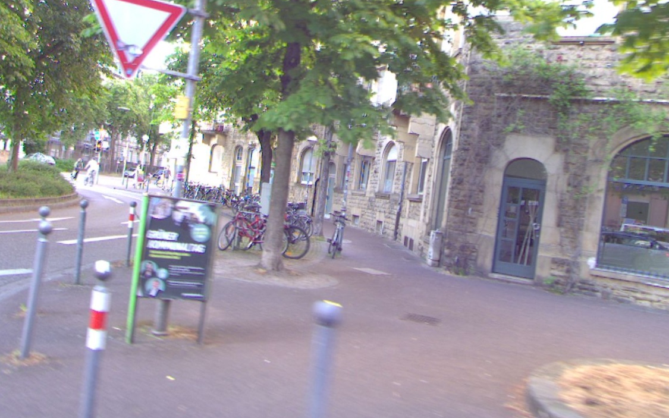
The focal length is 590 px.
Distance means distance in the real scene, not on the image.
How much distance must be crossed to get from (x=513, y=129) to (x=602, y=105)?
1.95m

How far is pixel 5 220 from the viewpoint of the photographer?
13.7 metres

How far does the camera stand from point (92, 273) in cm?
812

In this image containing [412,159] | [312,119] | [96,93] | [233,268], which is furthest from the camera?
[96,93]

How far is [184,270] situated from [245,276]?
396 centimetres

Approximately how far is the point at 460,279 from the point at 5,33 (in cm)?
1263

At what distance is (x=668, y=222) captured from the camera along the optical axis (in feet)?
52.5

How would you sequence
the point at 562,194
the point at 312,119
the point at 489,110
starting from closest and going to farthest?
the point at 312,119
the point at 562,194
the point at 489,110

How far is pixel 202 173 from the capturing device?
1677 inches

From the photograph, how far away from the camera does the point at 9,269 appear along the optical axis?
7.98 metres

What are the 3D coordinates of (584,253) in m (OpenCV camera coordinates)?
(5.31, 0.91, 12.31)

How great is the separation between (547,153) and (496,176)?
3.94ft

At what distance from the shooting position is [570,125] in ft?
40.7

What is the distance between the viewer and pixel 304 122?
7.43 meters

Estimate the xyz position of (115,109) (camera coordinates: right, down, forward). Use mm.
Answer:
(-28953, -12786, 78521)

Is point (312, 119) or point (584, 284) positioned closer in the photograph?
point (312, 119)

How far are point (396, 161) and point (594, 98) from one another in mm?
11725

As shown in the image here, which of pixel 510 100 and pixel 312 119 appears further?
pixel 510 100

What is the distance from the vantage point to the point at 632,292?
11864 mm

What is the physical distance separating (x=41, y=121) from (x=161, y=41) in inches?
883

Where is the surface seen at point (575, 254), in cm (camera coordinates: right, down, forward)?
(514, 93, 1236)

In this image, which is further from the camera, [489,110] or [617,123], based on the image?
[489,110]

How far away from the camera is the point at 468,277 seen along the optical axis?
1325cm
